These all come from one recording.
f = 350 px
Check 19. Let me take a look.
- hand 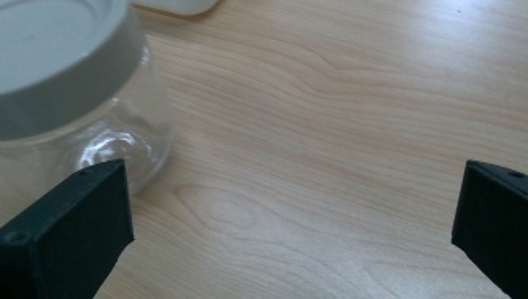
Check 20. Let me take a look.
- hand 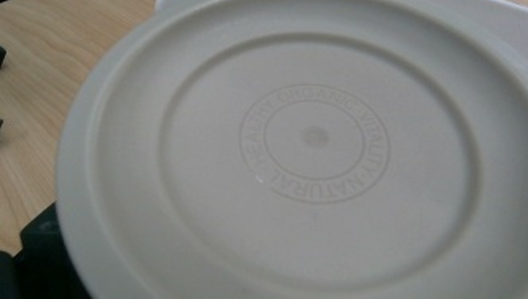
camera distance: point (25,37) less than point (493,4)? no
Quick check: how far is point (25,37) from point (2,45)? roughly 2.2 cm
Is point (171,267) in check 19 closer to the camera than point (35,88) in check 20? yes
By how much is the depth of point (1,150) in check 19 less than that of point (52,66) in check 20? 19.8 cm
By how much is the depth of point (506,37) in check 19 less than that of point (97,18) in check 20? 12.6 cm
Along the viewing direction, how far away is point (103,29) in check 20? roughly 34.7 cm
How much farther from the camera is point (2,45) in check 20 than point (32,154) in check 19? 21.7 cm
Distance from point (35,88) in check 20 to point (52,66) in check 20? roughly 3.0 cm
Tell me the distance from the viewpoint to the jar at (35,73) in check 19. roughly 10.1 cm
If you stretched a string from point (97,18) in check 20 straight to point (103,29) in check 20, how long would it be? roughly 2.4 cm
